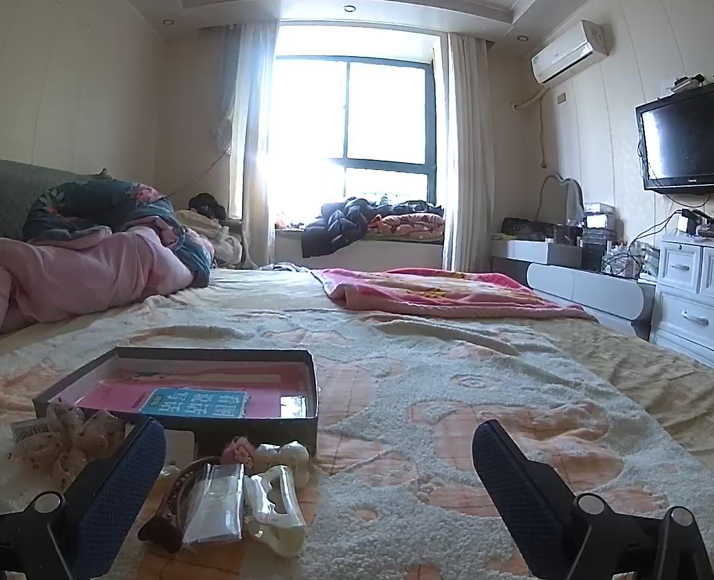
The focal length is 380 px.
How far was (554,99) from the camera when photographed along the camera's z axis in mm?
2596

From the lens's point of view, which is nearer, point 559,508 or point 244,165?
point 559,508

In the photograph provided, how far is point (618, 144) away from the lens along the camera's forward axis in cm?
190.6

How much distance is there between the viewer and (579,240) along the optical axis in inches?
90.63

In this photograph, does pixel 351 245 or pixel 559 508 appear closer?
pixel 559 508

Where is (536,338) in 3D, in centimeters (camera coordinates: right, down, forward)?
(39.6, 9.9, 76.2)

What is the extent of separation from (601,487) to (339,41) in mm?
3806

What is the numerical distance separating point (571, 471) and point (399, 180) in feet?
11.721

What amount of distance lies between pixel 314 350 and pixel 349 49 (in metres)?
3.595

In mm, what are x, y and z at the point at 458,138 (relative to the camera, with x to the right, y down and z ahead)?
(855, -1250, 2890)

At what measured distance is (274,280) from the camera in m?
1.586

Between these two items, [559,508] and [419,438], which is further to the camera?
[419,438]

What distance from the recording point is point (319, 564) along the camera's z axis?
18.3 centimetres

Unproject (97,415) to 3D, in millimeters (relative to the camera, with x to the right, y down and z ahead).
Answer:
(-226, 108, 263)

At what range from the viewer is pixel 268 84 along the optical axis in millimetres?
2716

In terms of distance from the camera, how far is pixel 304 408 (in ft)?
1.385

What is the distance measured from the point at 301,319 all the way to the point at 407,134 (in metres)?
3.256

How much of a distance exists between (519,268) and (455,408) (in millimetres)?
2538

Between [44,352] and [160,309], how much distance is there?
41.8 centimetres

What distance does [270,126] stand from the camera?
2765 mm

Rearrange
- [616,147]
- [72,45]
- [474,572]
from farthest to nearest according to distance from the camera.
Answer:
1. [616,147]
2. [72,45]
3. [474,572]

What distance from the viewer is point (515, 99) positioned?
2.987 meters

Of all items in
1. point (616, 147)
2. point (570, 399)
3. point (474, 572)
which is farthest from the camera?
point (616, 147)
